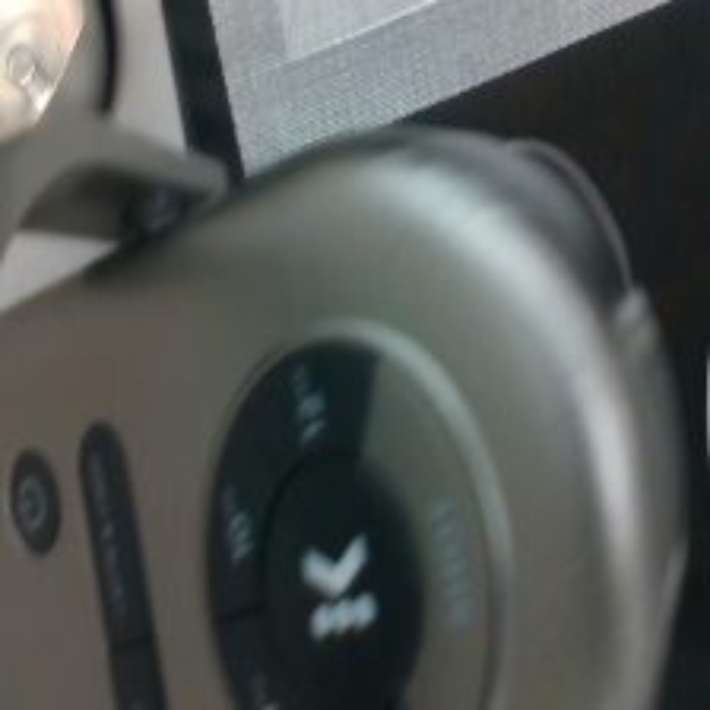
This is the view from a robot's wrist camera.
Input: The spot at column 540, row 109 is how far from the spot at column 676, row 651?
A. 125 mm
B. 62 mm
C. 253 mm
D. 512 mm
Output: C. 253 mm
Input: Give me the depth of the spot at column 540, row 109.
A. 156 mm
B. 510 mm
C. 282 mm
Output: B. 510 mm
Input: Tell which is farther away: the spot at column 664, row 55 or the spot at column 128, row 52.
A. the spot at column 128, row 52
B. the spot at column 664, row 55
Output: B. the spot at column 664, row 55
